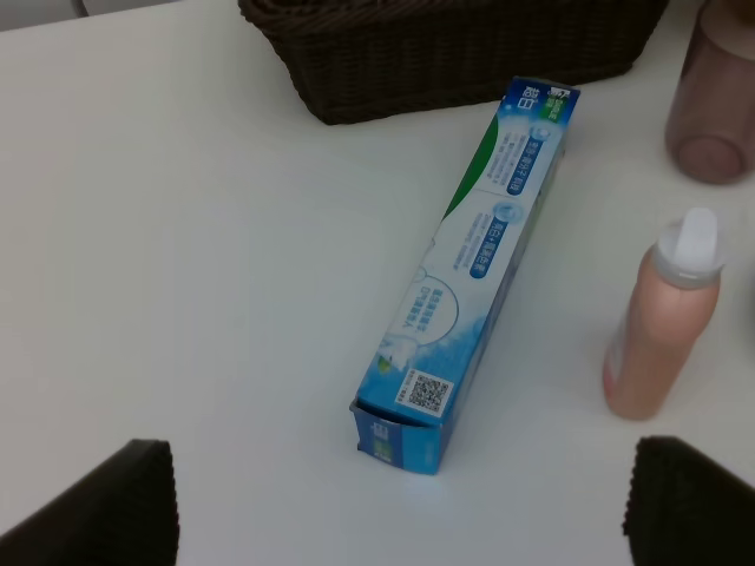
Q: Would swinging the camera right bring the pink pump bottle seen at column 675, row 297 closer to the middle of the image?
A: yes
Q: Which direction, right or left, would you tug the pink pump bottle seen at column 675, row 297 to get it farther from the middle of the image?
A: right
